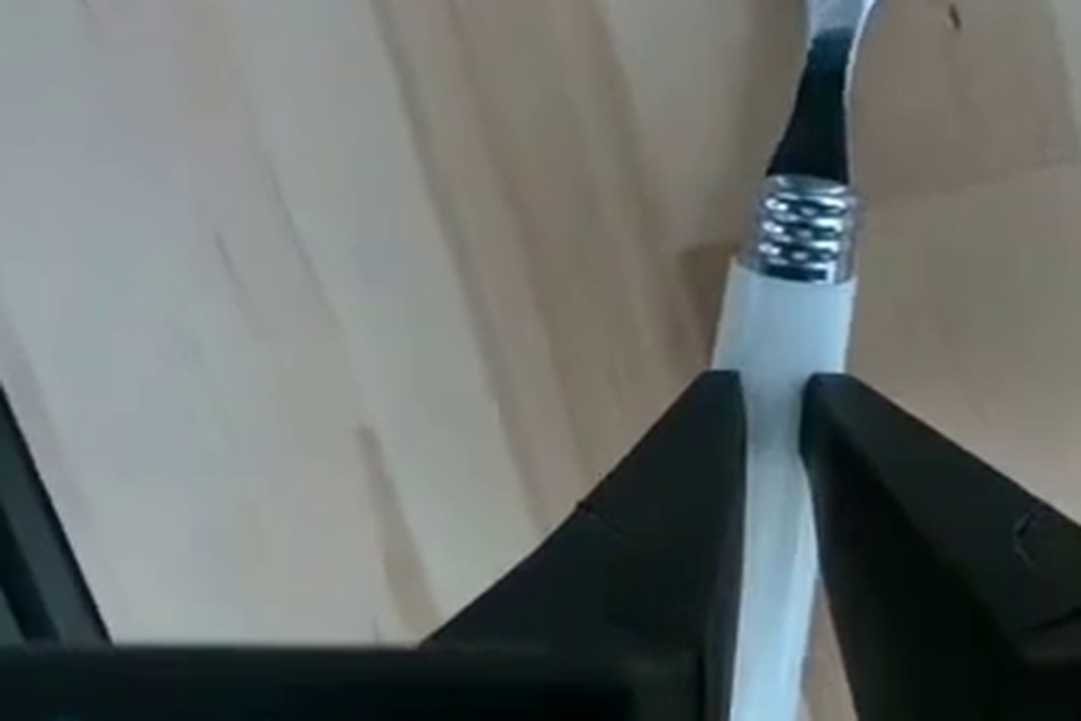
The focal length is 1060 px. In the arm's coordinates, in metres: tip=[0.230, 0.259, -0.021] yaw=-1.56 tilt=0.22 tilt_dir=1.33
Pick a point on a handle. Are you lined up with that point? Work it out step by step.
Handle: pixel (786, 320)
Where the gripper would land: (802, 436)
Gap right in the picture ≈ -0.002 m
Gap up in the picture ≈ 0.014 m
Picture right, in the arm's axes = (cos(yaw), sin(yaw)) = (cos(-1.56), sin(-1.56)) = (0.011, -1.000)
Picture up, in the arm's axes = (-sin(yaw), cos(yaw)) = (1.000, 0.011)
Move = gap right × picture right + gap up × picture up = -0.002 × (0.011, -1.000) + 0.014 × (1.000, 0.011) = (0.014, 0.002) m
New position = tip + move = (0.230, 0.259) + (0.014, 0.002) = (0.244, 0.261) m
Distance to move = √(0.014² + 0.002²) = 0.014 m
Lined up (within 0.02 m)? 0.014 < 0.02, so yes
